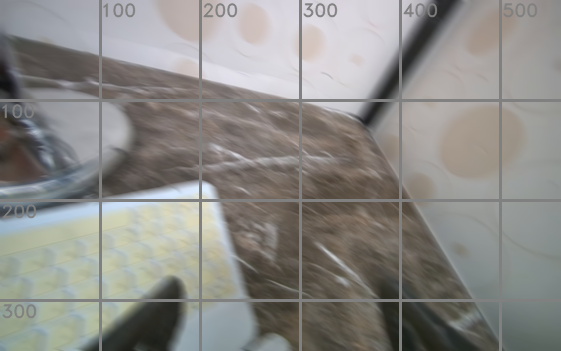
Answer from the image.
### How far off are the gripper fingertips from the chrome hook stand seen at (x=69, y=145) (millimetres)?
approx 229 mm

